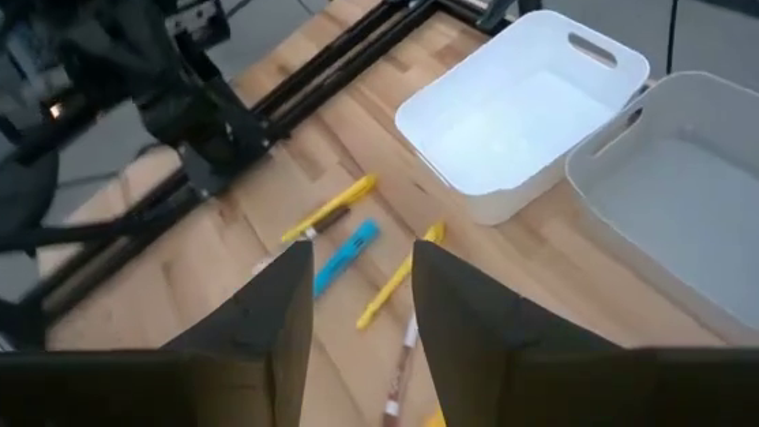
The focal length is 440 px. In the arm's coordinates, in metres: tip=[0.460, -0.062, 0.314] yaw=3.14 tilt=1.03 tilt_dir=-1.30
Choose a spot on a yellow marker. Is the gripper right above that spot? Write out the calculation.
Yellow marker: at (393, 283)
Spot straight below the gripper: (506, 421)
Error right in the image ≈ -0.078 m
Error up in the image ≈ 0.127 m
Image right, in the arm's axes = (cos(yaw), sin(yaw)) = (cos(3.14), sin(3.14)) = (-1.000, 0.002)
Image up, in the arm's axes = (-sin(yaw), cos(yaw)) = (-0.002, -1.000)
Move = error right × image right + error up × image up = -0.078 × (-1.000, 0.002) + 0.127 × (-0.002, -1.000) = (0.078, -0.127) m
Goal = tip + move = (0.460, -0.062) + (0.078, -0.127) = (0.538, -0.189) m
Distance to move = √(0.078² + (-0.127)²) = 0.149 m
Lined up (within 0.02 m)? 0.149 ≥ 0.02, so no
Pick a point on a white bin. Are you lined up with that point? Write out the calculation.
White bin: at (493, 122)
Spot straight below the gripper: (506, 421)
Error right in the image ≈ 0.055 m (measured in the arm's xy plane; from this camera angle, the point appears left of the landing spot)
Error up in the image ≈ 0.292 m
Image right, in the arm's axes = (cos(yaw), sin(yaw)) = (cos(3.14), sin(3.14)) = (-1.000, 0.002)
Image up, in the arm's axes = (-sin(yaw), cos(yaw)) = (-0.002, -1.000)
Move = error right × image right + error up × image up = 0.055 × (-1.000, 0.002) + 0.292 × (-0.002, -1.000) = (-0.056, -0.292) m
Goal = tip + move = (0.460, -0.062) + (-0.056, -0.292) = (0.404, -0.354) m
Distance to move = √((-0.056)² + (-0.292)²) = 0.297 m
Lined up (within 0.02 m)? 0.297 ≥ 0.02, so no
